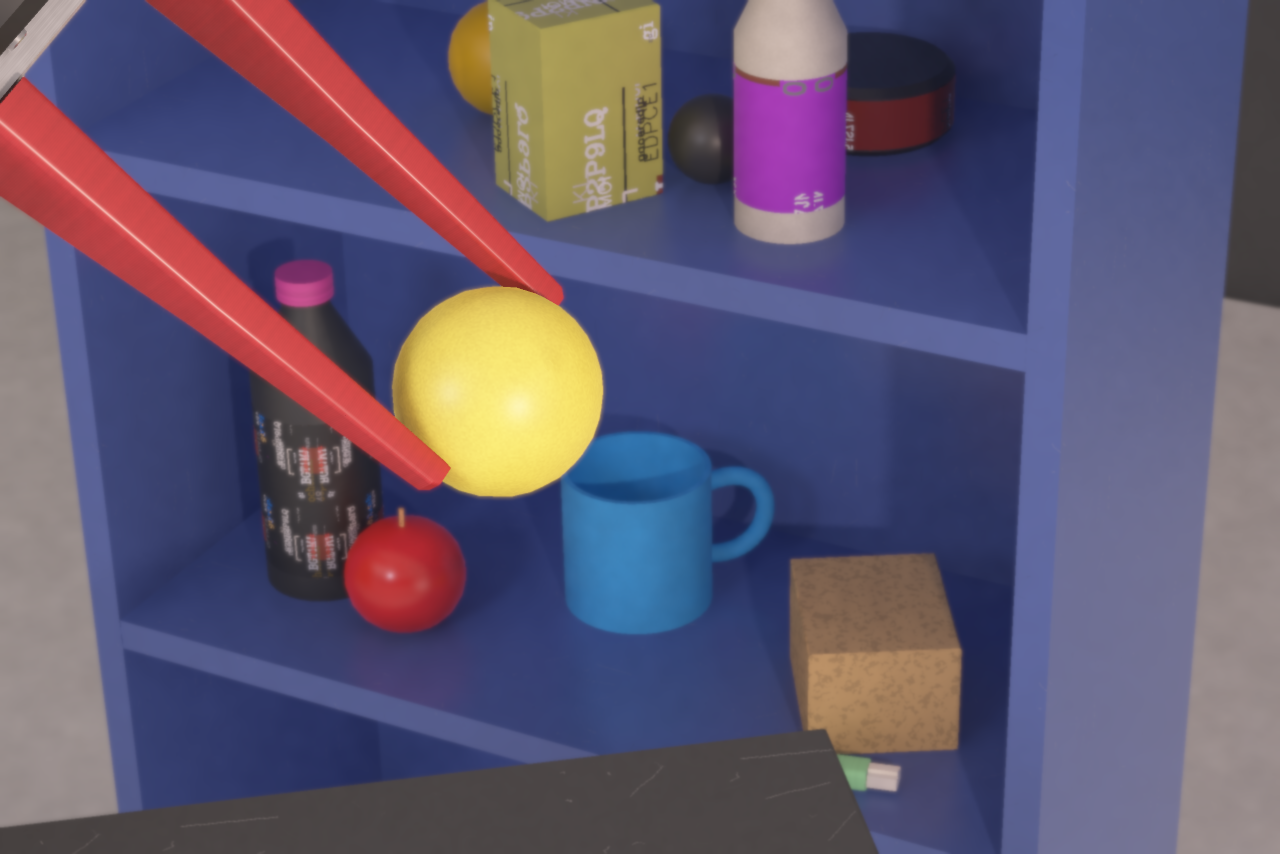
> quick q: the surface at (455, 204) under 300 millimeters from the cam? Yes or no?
no
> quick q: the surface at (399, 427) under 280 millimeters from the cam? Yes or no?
no
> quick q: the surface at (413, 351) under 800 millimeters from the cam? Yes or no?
yes
